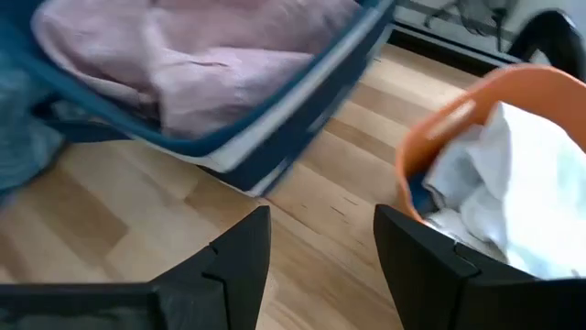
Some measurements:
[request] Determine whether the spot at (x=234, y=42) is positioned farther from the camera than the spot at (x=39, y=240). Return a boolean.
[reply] false
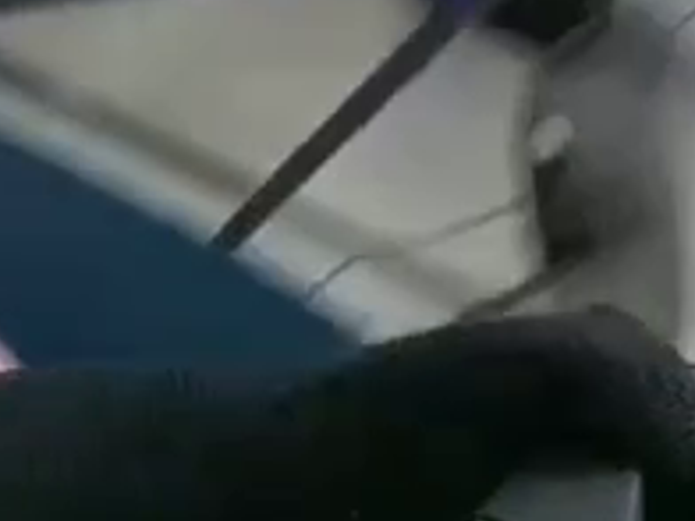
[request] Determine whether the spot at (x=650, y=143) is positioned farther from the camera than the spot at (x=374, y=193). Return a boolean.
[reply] false
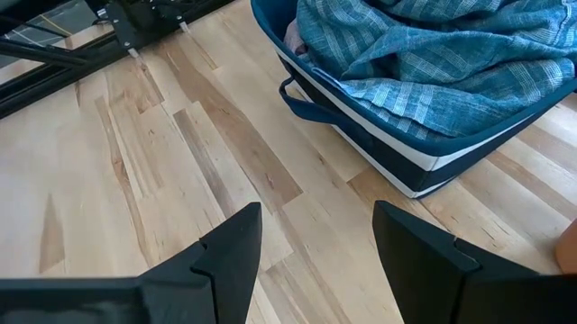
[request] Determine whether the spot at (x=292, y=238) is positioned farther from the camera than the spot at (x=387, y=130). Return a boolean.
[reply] true
